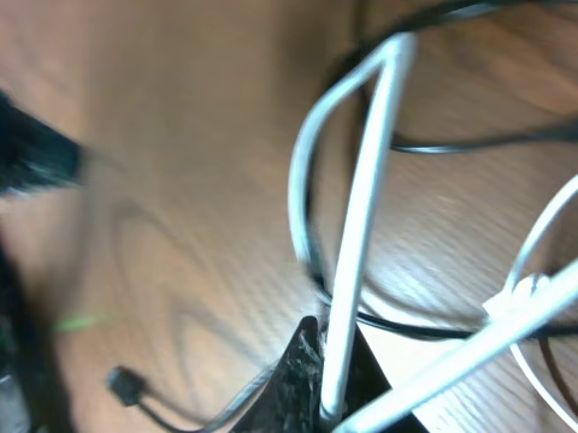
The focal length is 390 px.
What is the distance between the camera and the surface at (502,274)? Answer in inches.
6.0

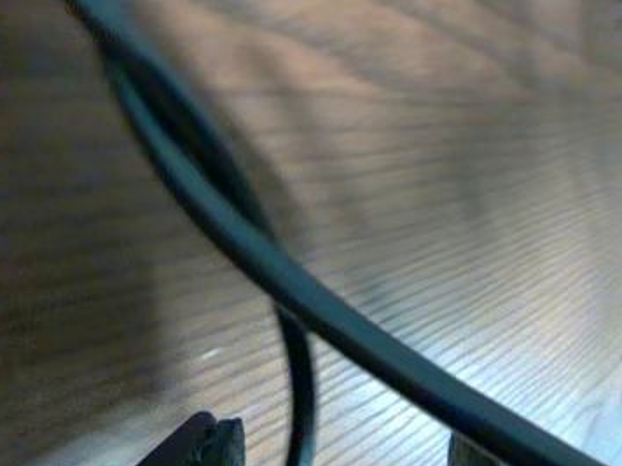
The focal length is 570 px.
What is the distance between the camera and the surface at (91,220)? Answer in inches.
3.8

